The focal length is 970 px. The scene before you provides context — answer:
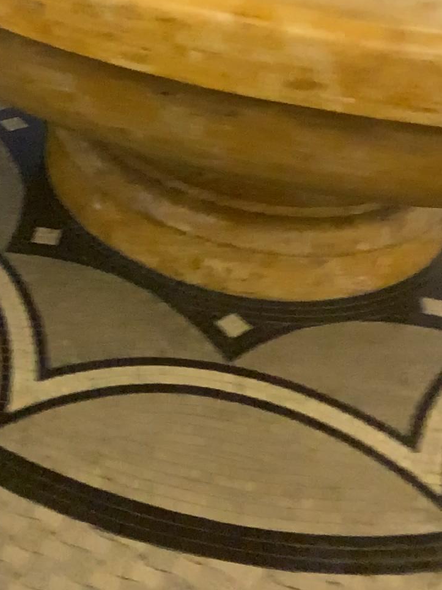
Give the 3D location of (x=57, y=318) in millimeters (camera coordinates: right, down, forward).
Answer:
(-281, 41, 1667)

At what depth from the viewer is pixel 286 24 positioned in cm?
89

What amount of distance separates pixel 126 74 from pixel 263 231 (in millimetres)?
779

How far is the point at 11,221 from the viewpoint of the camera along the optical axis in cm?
183

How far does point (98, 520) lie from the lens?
4.53 feet

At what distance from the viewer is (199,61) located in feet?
2.98

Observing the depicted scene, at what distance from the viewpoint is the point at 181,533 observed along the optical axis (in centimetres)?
139

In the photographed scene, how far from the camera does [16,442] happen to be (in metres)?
1.45

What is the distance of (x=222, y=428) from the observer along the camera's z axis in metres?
1.55

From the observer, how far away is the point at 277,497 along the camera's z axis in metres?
1.47

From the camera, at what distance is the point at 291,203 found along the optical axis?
161 centimetres

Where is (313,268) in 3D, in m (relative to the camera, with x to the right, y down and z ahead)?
(0.17, -0.05, 1.78)

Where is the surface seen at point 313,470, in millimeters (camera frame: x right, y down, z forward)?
(138, 260, 1517)
